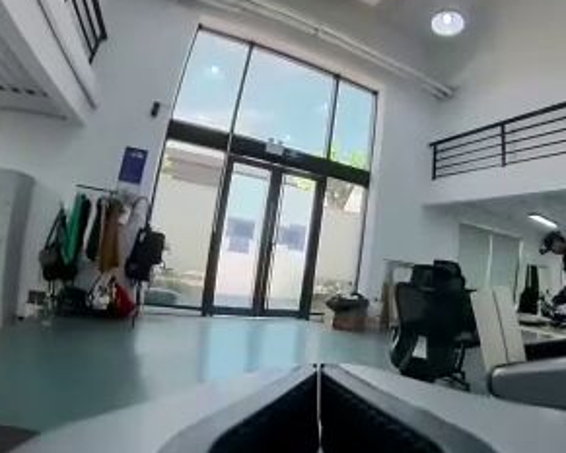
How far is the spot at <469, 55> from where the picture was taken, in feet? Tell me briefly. The spot at <469, 55> sits about 15.4 feet away.
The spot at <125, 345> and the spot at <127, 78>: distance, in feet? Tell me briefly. Roughly 11.4 feet.
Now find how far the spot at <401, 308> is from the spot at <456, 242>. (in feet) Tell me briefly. Looks like 15.8 feet.
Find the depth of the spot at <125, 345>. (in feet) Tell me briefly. Estimated at 9.2 feet.
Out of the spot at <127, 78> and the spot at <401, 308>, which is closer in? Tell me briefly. Closer: the spot at <401, 308>
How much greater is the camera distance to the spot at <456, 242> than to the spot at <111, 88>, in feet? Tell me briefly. 7.2 feet, approximately.
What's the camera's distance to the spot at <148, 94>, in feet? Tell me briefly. Maybe 12.7 feet.
